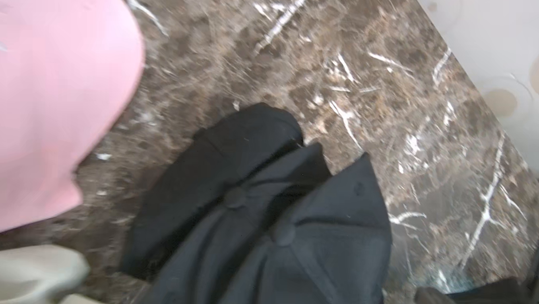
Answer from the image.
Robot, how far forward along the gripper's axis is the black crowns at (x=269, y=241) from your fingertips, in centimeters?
6.6 cm

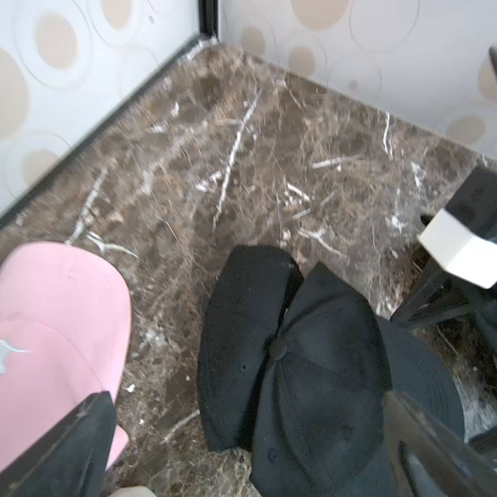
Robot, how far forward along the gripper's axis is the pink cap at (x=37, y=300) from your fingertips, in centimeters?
15.6 cm

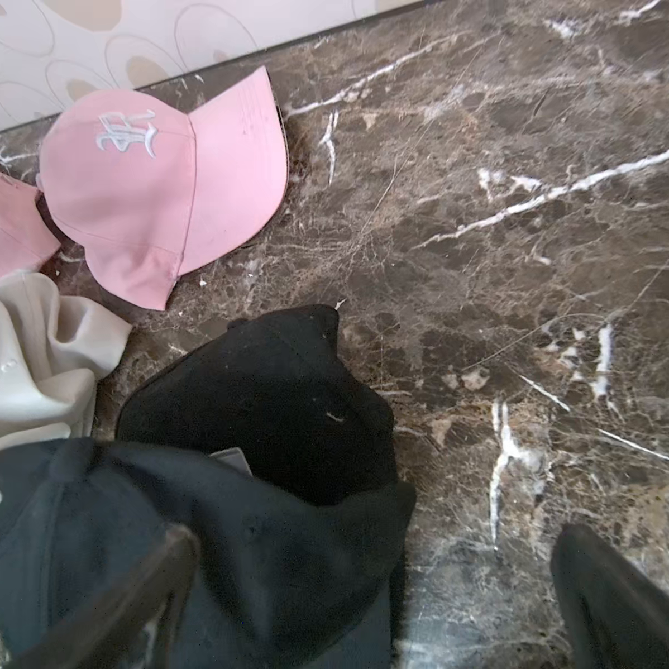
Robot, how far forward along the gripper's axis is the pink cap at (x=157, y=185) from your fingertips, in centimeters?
25.3 cm

